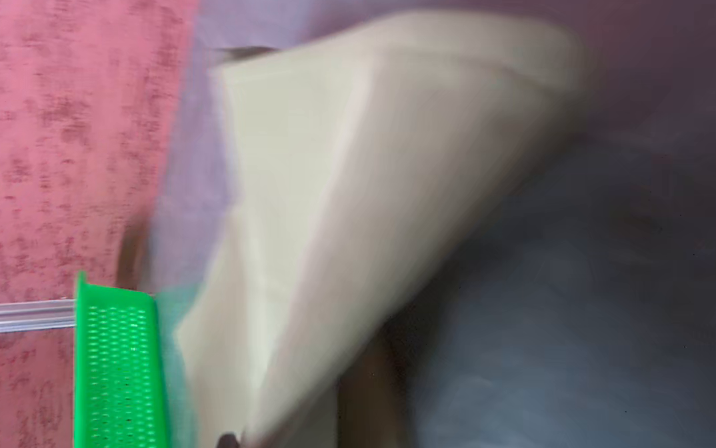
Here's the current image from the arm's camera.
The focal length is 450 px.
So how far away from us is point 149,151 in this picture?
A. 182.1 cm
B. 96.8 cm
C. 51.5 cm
C. 51.5 cm
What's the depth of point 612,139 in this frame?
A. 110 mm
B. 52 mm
A. 110 mm
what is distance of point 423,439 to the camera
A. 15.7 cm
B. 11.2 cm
A. 15.7 cm
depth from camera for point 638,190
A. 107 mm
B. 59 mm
A. 107 mm
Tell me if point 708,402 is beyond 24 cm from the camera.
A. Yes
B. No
B. No
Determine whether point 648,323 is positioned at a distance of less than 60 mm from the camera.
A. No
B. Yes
A. No
